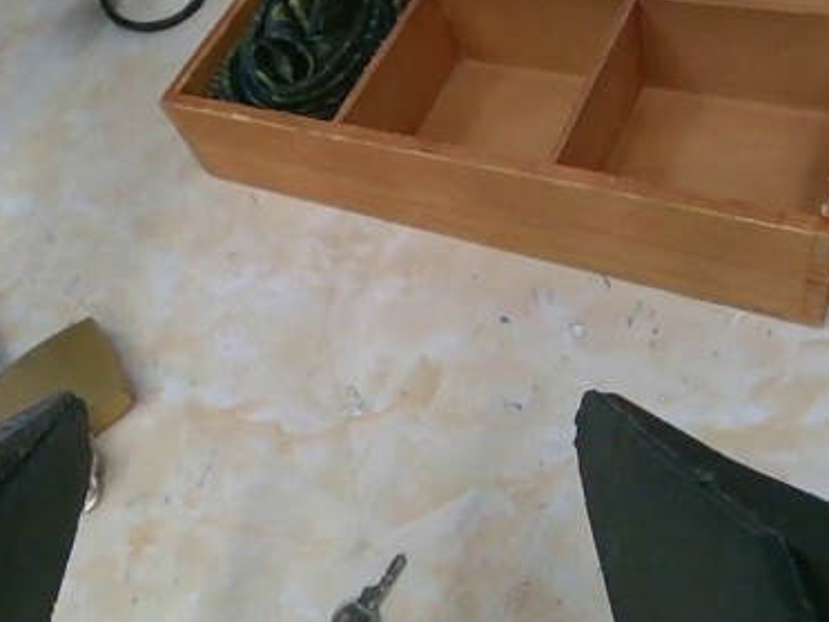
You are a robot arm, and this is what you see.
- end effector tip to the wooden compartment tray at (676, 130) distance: 23.1 cm
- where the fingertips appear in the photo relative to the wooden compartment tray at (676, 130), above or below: below
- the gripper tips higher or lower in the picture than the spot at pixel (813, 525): higher
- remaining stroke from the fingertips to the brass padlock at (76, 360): 12.1 cm
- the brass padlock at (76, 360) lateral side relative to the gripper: left
